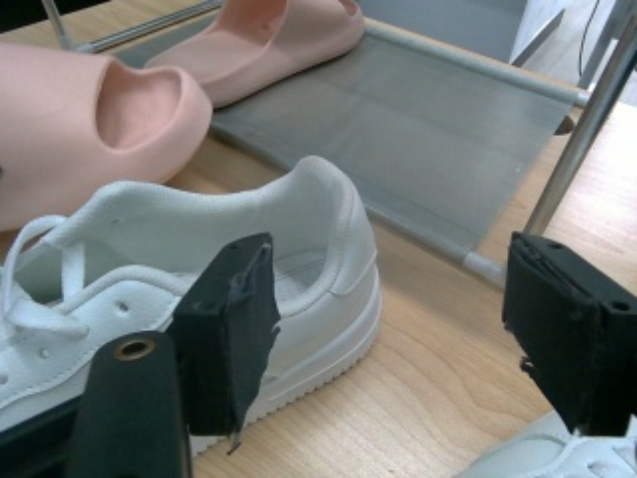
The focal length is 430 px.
[request] Kindly provide the distance between the spot at pixel (476, 38) and the spot at pixel (413, 158). Use millimeters. A rough figure will do. Reply in plain English.
[reply] Close to 1592 mm.
[request] I'd like the distance from the camera to the spot at pixel (438, 158). Use millimeters. A rough figure will do. Reply in plain English.
[reply] The depth is 350 mm.
[request] Distance, the spot at pixel (438, 158) to the spot at pixel (596, 52) (millimeters)? A rough figure will do. Reply in plain English.
[reply] My estimate is 1565 mm.
[request] Which is farther away in this picture, the spot at pixel (90, 216) or the spot at pixel (476, 38)? Reply in plain English.
[reply] Farther: the spot at pixel (476, 38)
[request] How far apart are the spot at pixel (357, 357) and the spot at pixel (90, 216) in real space, point to point (millimeters)? A rough figure will do. Reply in plain English.
[reply] roughly 141 mm
[request] What depth would a depth sensor at the camera report for the spot at pixel (596, 52) (millimeters)? A rough figure will do. Reply in plain English.
[reply] Looks like 1474 mm.
